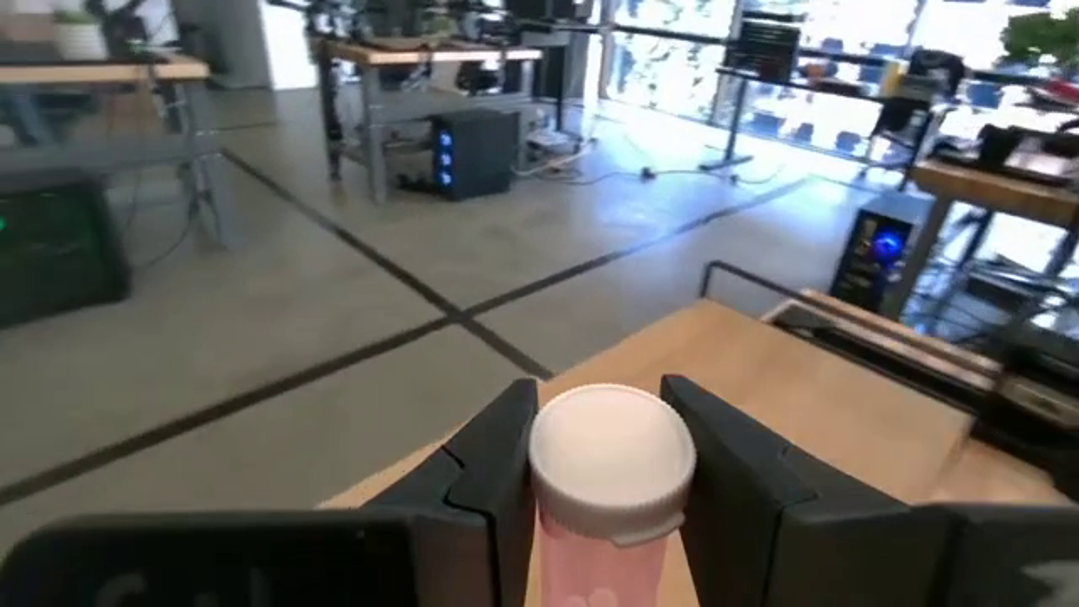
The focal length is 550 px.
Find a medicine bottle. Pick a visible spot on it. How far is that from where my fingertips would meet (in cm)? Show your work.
Where the fingertips would meet: pixel (595, 404), depth: about 11.0 cm
Medicine bottle: pixel (611, 481), depth: about 7.7 cm
Ahead = object depth - fingertip depth = 7.7 - 11.0 = -3.3 cm
Right of the fingertips: about -0.1 cm
Down from the fingertips: about 0.5 cm
Distance = sqrt(ahead^2 + right^2 + down^2) = sqrt((-3.3)^2 + (-0.1)^2 + 0.5^2) = 3.3 cm
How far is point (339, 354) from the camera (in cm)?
193.2
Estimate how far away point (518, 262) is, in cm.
266.1
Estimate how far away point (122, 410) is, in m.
1.633
